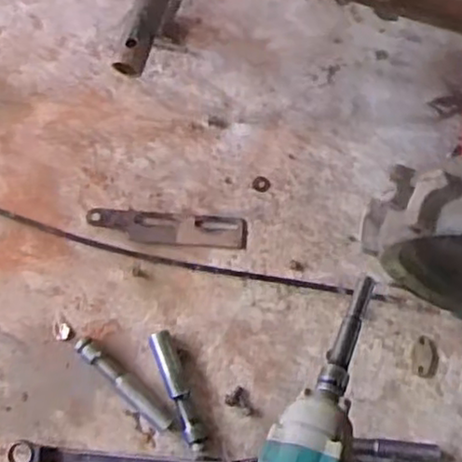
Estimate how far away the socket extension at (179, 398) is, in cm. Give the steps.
Edges: (157, 331), (201, 454)
True size ≈ 13.8 cm
Size in pixels = √((201 − 157)² + (454 − 331)²) = 131 px
Focal length ≈ 700 px
Distance from the camera = focal length × true size / size in pixels = 700 × 13.8 / 131 = 73.7 cm
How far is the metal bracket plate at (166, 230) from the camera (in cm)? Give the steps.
Edges: (87, 222), (247, 234)
True size ≈ 17.8 cm
Size in pixels = √((247 − 87)² + (234 − 222)²) = 160 px
Distance from the camera = focal length × true size / size in pixels = 700 × 17.8 / 160 = 77.9 cm
